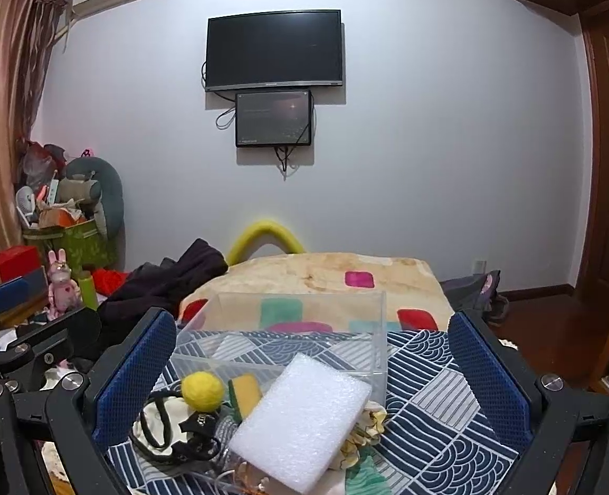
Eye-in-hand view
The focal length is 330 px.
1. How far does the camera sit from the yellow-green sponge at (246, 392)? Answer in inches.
about 12.0 in
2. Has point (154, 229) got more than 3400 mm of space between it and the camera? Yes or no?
no
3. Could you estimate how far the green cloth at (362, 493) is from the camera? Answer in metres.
about 0.217 m
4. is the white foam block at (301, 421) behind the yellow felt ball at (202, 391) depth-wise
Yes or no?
no
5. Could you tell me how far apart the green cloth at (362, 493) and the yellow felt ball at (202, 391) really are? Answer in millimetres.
about 192 mm
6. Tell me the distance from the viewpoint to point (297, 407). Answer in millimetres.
about 253 mm
